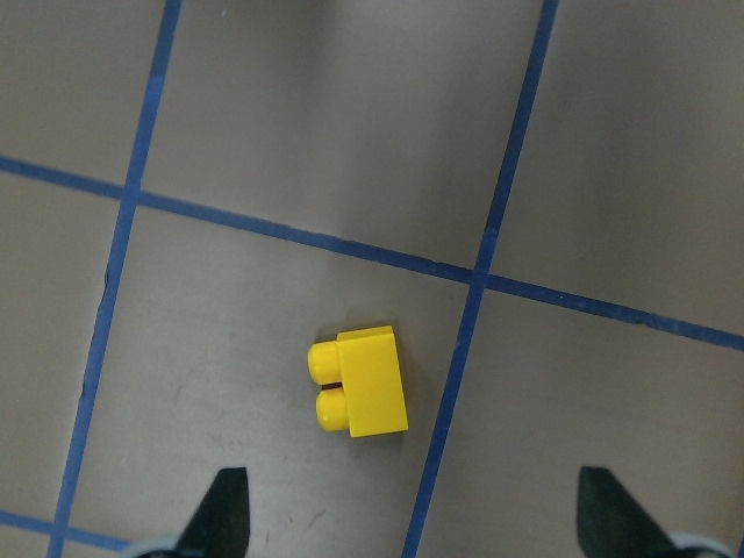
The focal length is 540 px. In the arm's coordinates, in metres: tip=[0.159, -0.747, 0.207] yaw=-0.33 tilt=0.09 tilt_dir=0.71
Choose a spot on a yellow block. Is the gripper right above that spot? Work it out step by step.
Yellow block: pixel (365, 406)
Where the gripper would land: (384, 363)
Offset right in the picture ~ -0.013 m
Offset up in the picture ~ -0.027 m
Picture right, in the arm's axes = (cos(yaw), sin(yaw)) = (cos(-0.33), sin(-0.33)) = (0.946, -0.324)
Picture up, in the arm's axes = (-sin(yaw), cos(yaw)) = (0.324, 0.946)
Move = offset right * picture right + offset up * picture up = -0.013 * (0.946, -0.324) + (-0.027) * (0.324, 0.946) = (-0.021, -0.021) m
Target = tip + move = (0.159, -0.747) + (-0.021, -0.021) = (0.138, -0.768) m
Length of the move = sqrt((-0.021)**2 + (-0.021)**2) = 0.030 m
Lined up (within 0.02 m)? 0.030 >= 0.02, so no
